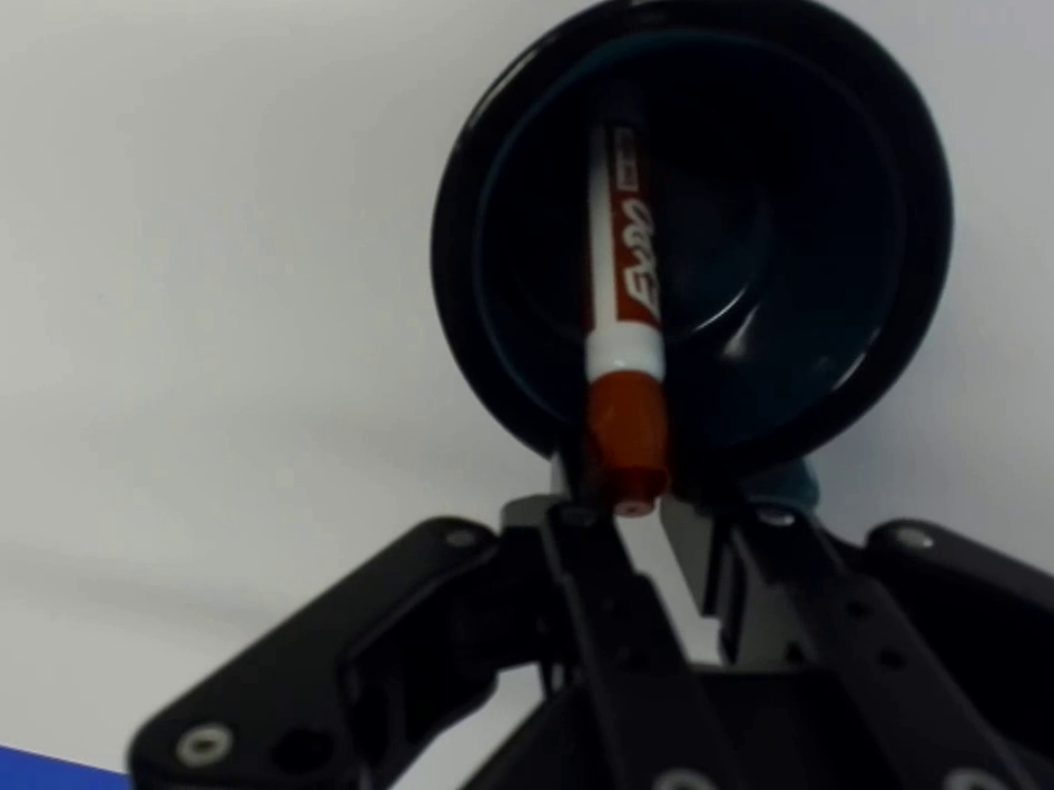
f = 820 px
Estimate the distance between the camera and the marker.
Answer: About 16 cm.
